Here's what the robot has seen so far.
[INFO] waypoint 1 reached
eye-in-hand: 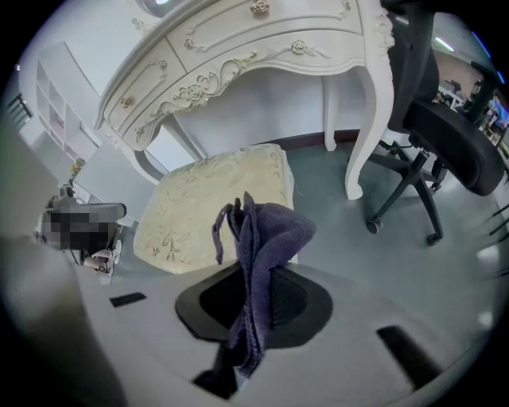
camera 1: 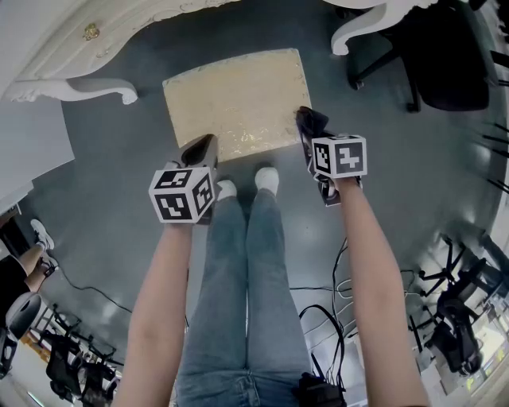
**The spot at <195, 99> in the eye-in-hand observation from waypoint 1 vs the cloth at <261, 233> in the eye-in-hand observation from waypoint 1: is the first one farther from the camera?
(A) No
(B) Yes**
B

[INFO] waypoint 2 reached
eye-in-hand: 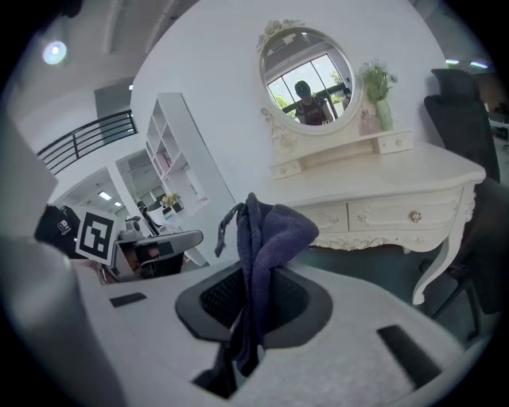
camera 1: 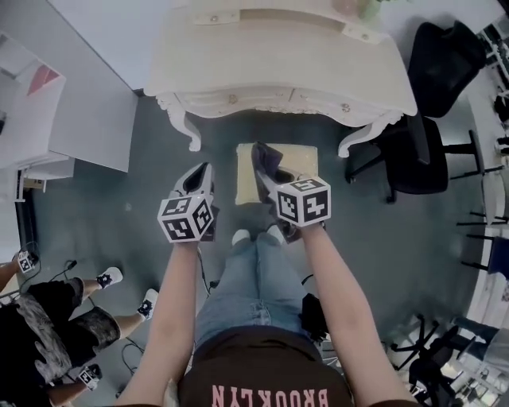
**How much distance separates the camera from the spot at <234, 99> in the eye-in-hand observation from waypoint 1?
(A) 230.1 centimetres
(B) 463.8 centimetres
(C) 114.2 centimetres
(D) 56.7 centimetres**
D

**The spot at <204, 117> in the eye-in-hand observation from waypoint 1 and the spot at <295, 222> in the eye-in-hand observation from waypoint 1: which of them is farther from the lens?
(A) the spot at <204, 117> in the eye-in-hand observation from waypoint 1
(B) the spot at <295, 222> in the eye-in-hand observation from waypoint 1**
A

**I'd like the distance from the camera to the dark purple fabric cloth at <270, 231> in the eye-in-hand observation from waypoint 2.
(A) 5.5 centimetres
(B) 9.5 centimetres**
B

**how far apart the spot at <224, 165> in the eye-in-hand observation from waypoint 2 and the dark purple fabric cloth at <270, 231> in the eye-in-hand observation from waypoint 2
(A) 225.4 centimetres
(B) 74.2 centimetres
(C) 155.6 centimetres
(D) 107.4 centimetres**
D

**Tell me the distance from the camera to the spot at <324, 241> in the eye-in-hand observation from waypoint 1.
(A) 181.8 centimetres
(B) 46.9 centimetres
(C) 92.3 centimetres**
B

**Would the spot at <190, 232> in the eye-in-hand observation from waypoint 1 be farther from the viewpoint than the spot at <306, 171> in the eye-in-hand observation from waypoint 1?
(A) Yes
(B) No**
B

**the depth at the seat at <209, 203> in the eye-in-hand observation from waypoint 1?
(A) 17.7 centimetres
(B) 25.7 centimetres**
A

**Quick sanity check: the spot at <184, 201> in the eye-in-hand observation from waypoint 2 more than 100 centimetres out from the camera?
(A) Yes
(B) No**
A

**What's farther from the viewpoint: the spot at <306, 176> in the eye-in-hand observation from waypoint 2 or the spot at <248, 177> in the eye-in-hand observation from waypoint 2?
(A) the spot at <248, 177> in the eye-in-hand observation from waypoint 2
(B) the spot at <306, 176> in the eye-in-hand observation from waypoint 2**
A

